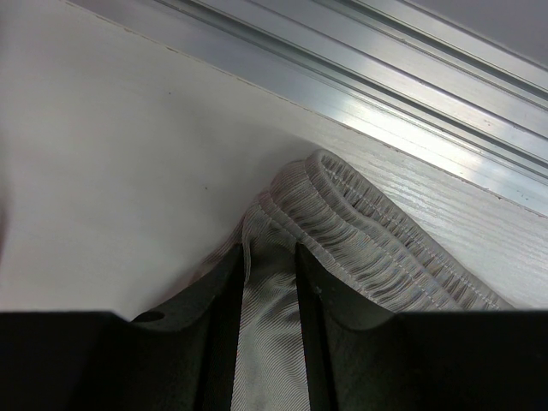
Q: If I'm looking through this camera, how far away is the surface at (x=107, y=213)?
A: ~15.6 centimetres.
Q: Estimate, in the real 3D scene, the distance from the surface at (x=159, y=310) to the surface at (x=125, y=246).
A: ~9.1 centimetres.
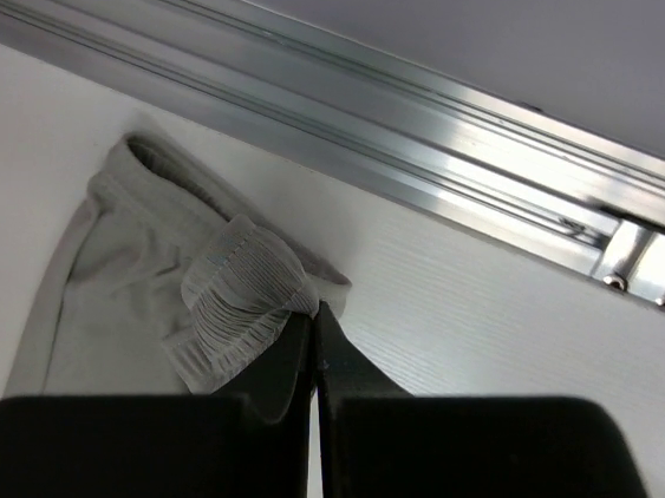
Q: If I'm looking through this camera, how far away is the surface at (x=227, y=31)?
A: ~26.3 centimetres.
Q: Estimate, in the real 3D scene, the distance from the surface at (x=595, y=400) to the surface at (x=227, y=31).
A: ~29.3 centimetres.
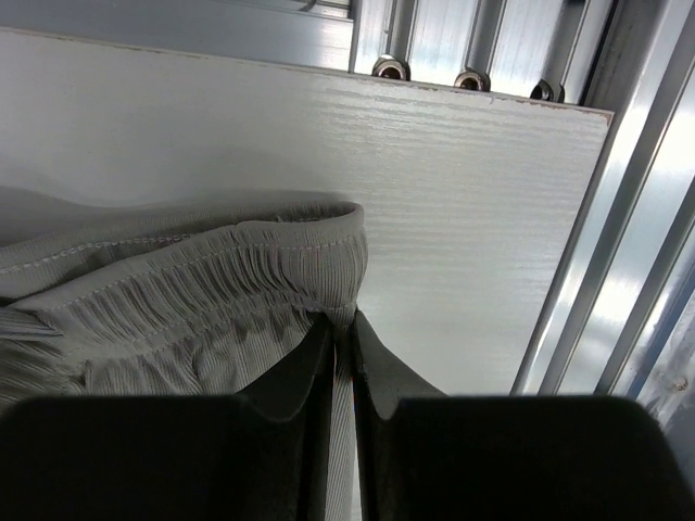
Q: If I'm looking through this camera, how far away is the surface at (x=83, y=291)?
A: ~13.3 centimetres.
Q: Estimate, in the real 3D scene, the distance from the surface at (x=443, y=62) to the surface at (x=371, y=223).
A: ~6.0 centimetres.
